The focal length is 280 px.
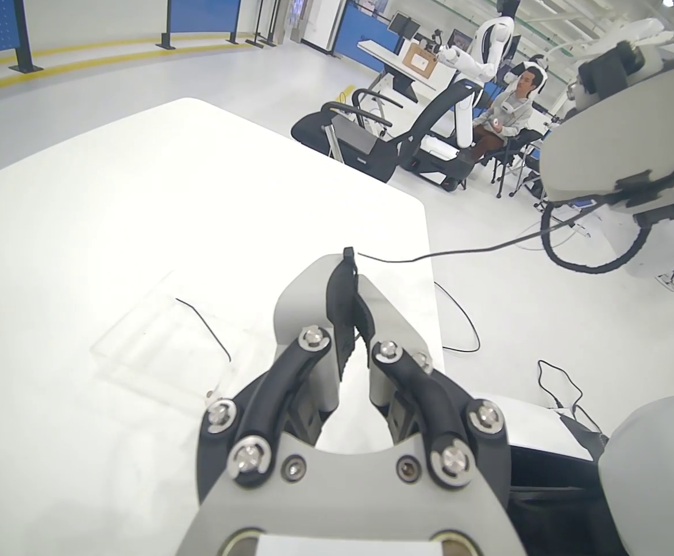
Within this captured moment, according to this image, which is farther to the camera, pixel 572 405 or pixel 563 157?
pixel 572 405

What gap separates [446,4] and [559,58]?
2.160 m

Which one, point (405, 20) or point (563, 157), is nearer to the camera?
point (563, 157)

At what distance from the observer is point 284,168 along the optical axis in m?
0.543

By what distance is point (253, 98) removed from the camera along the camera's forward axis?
2.421m

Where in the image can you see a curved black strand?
(204, 325)

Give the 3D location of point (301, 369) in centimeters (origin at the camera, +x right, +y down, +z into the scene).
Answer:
(-1.0, 2.7, 8.2)

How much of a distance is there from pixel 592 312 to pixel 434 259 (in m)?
1.480

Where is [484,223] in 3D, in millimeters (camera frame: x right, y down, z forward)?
(1309, -484, 2367)

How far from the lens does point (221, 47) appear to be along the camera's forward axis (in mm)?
3090

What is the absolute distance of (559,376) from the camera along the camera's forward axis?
1397mm

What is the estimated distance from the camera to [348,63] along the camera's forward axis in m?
5.000

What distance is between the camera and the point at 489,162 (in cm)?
363.9

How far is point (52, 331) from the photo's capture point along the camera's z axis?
0.742 feet

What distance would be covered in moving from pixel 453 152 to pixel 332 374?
2762mm

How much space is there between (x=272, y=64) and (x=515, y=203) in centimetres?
340.2

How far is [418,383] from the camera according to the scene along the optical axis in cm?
7.7

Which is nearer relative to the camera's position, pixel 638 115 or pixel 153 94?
pixel 638 115
